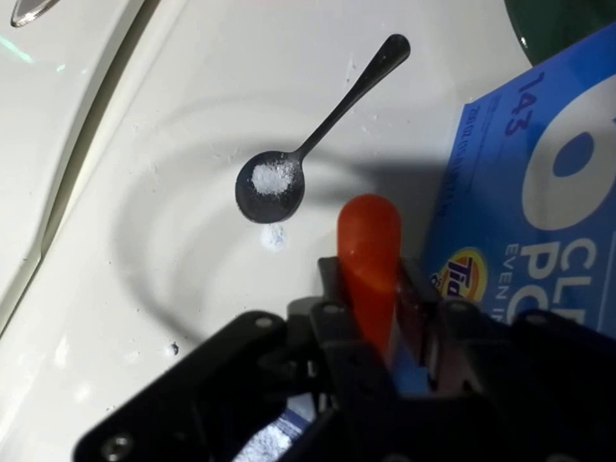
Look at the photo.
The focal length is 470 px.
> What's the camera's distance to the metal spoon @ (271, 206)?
I'd estimate 11 inches.
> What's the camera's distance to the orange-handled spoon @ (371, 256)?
I'd estimate 6 inches.
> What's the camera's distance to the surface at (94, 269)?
I'd estimate 10 inches.
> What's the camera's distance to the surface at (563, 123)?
I'd estimate 9 inches.
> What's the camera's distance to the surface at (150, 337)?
I'd estimate 10 inches.
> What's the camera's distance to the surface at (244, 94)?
I'd estimate 12 inches.
